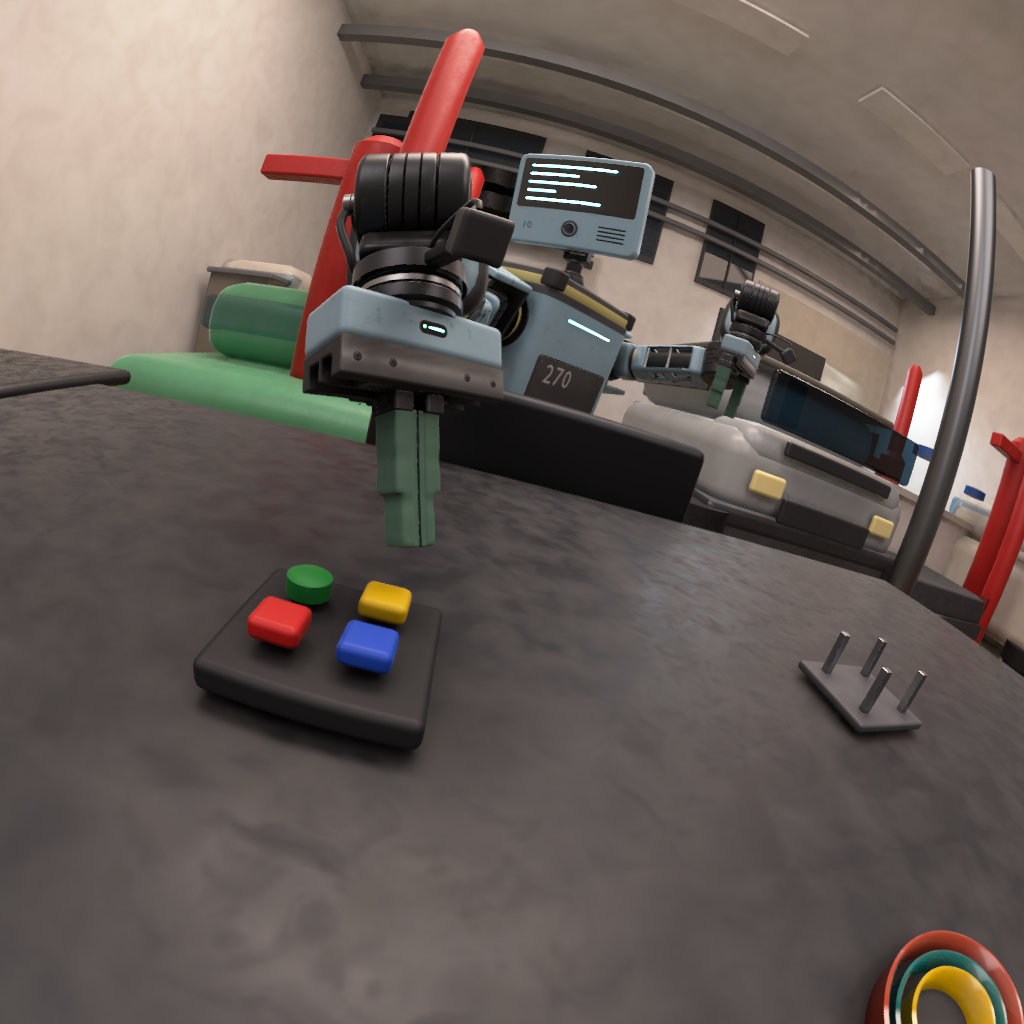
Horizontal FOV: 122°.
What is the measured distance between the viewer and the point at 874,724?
273 mm

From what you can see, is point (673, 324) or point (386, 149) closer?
point (386, 149)

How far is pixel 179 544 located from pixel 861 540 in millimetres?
3741

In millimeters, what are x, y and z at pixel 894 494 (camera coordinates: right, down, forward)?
(2886, -132, 2829)

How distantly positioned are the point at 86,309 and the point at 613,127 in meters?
7.06

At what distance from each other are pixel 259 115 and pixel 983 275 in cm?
632.8

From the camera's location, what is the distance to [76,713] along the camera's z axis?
134mm

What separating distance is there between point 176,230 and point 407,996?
5067 mm

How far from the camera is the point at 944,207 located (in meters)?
3.80

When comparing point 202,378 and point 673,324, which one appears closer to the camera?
point 202,378

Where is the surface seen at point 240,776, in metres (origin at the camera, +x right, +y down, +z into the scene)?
(-0.108, 0.105, 0.150)

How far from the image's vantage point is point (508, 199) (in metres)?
6.14

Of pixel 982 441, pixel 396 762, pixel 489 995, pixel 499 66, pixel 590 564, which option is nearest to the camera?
pixel 489 995

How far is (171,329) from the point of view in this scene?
3641 millimetres

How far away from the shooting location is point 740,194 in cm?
661.7

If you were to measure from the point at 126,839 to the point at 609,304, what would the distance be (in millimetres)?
1123

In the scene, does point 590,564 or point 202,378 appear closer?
point 590,564

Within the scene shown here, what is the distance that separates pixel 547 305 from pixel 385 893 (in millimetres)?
928

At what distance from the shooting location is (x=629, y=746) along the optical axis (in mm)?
236

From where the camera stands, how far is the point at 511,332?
2.955 ft

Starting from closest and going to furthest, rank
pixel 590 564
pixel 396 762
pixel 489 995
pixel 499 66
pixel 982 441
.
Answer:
pixel 489 995, pixel 396 762, pixel 590 564, pixel 499 66, pixel 982 441

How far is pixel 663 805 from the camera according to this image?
19.6 cm

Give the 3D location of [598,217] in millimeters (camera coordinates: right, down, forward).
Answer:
(183, -624, 877)
